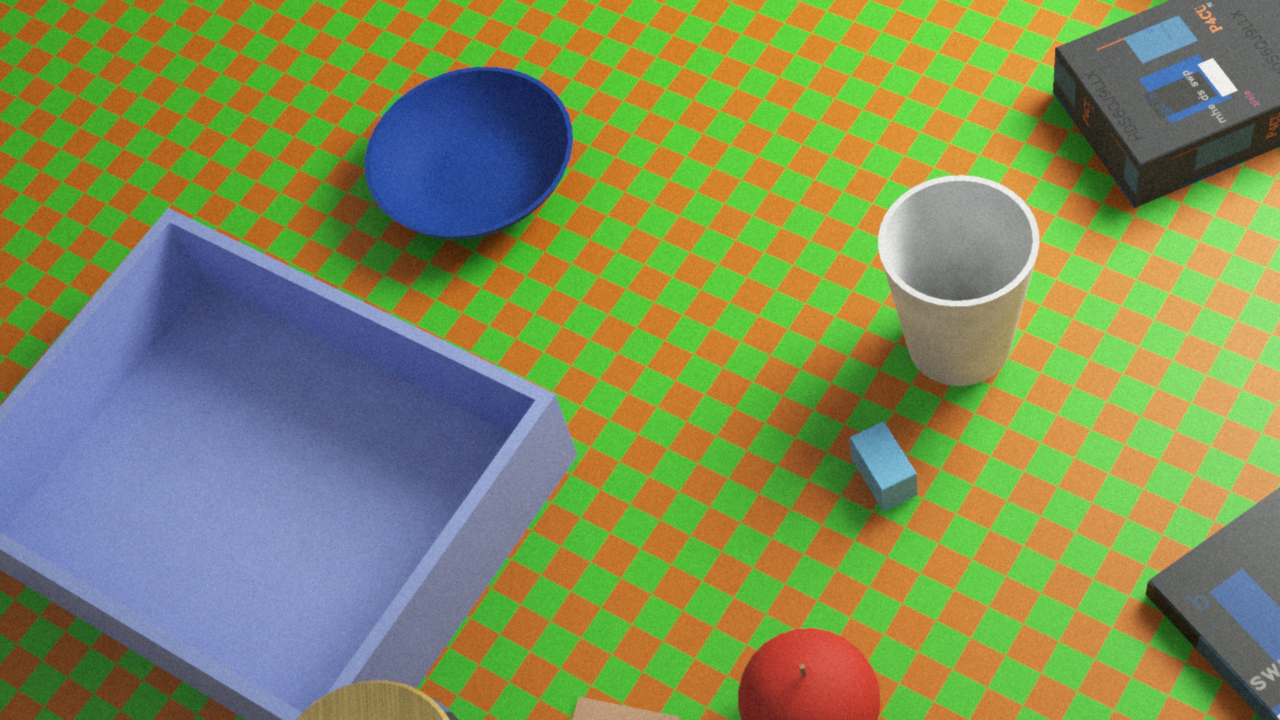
- What's the camera's distance to the cup at (959, 262)?
A: 99.8cm B: 174.4cm
- A
- How far is the spot at pixel (89, 539) from me, looking through this camera?
A: 102.5cm B: 50.2cm
- A
- How far from the camera would you say the bowl at (469, 152) is?
A: 35.7cm B: 112.5cm C: 63.4cm
- B
- How far is the block at (883, 466) from where the picture was taken?
A: 95.3cm B: 63.9cm
- A
- please estimate depth for the spot at pixel (915, 328)
A: 47.3cm B: 95.5cm
- B
- What is the depth value of the spot at pixel (213, 249)?
A: 49.9cm B: 104.8cm
- B
- Which is farther from the spot the photo was taken from, the spot at pixel (161, 327) or the spot at pixel (949, 303)?
A: the spot at pixel (161, 327) B: the spot at pixel (949, 303)
- A
- What distance separates the cup at (959, 262) from the block at (883, 466)?
A: 7.2cm B: 12.3cm
- B
